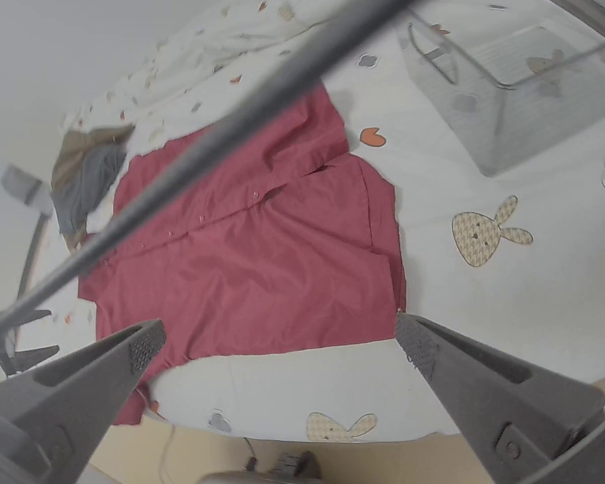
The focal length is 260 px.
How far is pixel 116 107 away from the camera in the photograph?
86.9 cm

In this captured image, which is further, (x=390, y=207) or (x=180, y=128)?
(x=180, y=128)

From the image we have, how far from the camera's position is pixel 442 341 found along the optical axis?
0.251ft

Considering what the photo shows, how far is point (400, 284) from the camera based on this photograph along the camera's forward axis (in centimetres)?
25.2

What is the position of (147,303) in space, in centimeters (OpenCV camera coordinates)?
(-27.0, 11.7, 41.7)

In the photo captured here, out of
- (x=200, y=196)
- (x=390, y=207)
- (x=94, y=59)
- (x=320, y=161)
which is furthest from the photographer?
(x=94, y=59)

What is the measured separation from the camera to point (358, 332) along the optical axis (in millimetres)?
254

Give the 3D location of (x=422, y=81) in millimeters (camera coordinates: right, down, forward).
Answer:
(166, -206, 290)

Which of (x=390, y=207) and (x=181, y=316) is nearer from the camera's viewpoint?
(x=390, y=207)

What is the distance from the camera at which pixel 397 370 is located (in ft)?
0.816

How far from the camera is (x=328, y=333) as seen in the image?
0.882 ft

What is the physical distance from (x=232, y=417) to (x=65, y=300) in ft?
2.188

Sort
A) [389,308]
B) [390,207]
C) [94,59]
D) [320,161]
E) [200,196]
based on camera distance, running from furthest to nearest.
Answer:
[94,59], [200,196], [320,161], [390,207], [389,308]

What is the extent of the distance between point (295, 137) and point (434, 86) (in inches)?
8.04

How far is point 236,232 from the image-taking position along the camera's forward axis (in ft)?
1.219

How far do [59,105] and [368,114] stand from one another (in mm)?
1759

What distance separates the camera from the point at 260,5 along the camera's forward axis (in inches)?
22.91

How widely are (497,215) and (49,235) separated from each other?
1.474 meters

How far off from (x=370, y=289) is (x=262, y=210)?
0.655 ft

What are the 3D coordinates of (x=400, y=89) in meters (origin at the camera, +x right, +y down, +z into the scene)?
(0.155, -0.225, 0.341)

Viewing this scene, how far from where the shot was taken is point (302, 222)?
327 millimetres

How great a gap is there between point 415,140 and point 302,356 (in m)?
0.298

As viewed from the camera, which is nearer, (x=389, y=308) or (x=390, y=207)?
(x=389, y=308)
